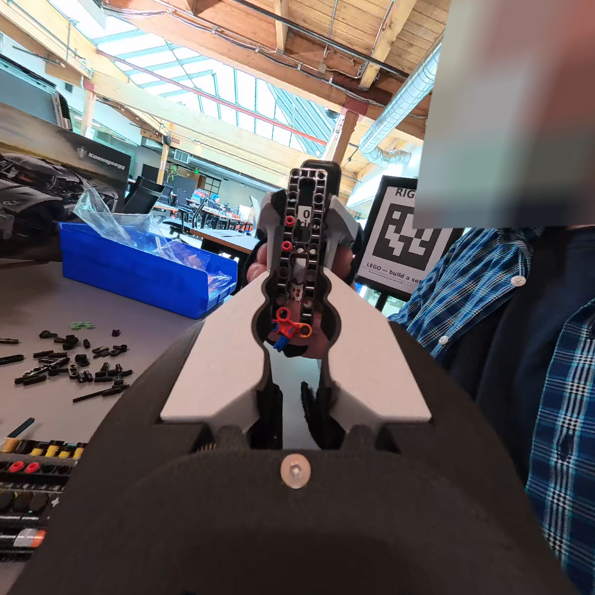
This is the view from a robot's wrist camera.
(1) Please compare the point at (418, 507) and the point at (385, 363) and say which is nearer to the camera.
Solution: the point at (418, 507)
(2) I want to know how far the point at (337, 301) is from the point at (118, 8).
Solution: 5601 mm
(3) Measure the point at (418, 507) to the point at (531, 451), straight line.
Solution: 198 mm
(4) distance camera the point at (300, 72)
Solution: 3570 mm
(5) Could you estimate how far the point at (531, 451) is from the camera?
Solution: 170 mm
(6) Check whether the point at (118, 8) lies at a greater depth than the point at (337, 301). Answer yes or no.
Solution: yes
